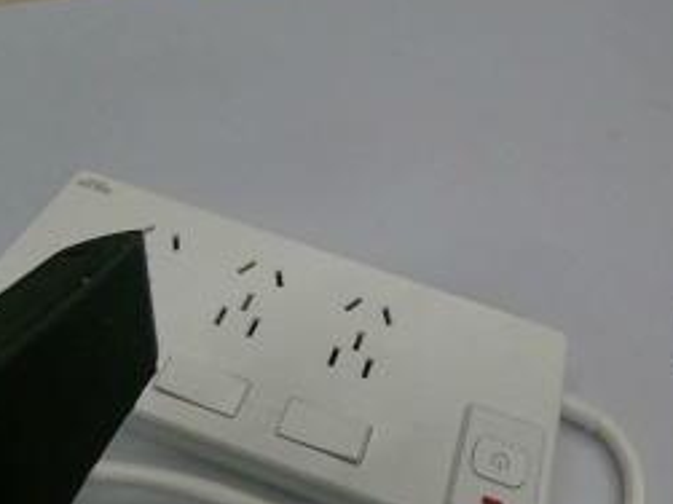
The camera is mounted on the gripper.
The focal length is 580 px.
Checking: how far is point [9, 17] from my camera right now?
In this image, the depth of point [9, 17] is roughly 13 inches.
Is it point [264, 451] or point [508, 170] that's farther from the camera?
Between point [508, 170] and point [264, 451], the one that lies farther from the camera is point [508, 170].
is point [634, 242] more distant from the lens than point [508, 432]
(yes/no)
yes
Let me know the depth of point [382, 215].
The camera sees point [382, 215] at a depth of 11 inches.
